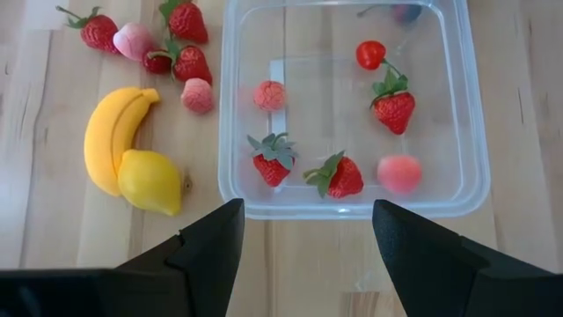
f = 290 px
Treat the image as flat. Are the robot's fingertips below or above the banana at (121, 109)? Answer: The robot's fingertips appear below the banana at (121, 109) in the image.
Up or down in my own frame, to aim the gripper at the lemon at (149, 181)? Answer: The gripper should go down.
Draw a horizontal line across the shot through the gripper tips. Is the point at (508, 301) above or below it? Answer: The point at (508, 301) appears below the gripper tips in the shot.
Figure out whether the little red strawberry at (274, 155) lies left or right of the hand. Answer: Left.
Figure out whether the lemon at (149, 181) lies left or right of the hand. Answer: Left.
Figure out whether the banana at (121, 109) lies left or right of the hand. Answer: Left.
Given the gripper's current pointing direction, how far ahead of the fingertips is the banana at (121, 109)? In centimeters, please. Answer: Still 13.9 cm.
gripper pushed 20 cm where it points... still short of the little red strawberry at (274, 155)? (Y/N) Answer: N
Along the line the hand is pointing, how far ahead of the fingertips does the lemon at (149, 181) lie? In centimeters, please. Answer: 10.1 cm in the pointing direction.
